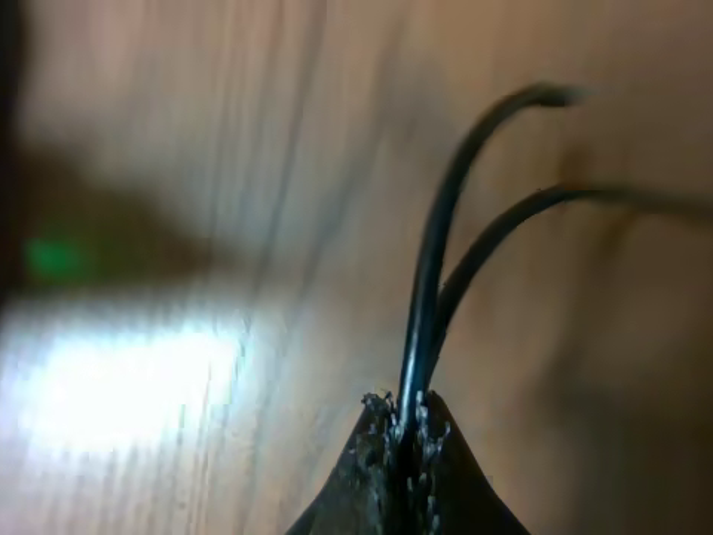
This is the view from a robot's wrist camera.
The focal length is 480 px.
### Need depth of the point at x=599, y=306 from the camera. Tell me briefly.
Depth: 16.5 centimeters.

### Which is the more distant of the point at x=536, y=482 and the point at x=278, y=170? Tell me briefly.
That's the point at x=278, y=170.

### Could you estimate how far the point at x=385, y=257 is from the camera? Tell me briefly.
It's roughly 17.8 centimeters from the lens.

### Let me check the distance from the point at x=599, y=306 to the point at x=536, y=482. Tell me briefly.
Somewhere around 6.4 centimeters.

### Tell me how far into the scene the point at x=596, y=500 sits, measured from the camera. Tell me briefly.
Estimated at 15.6 centimeters.

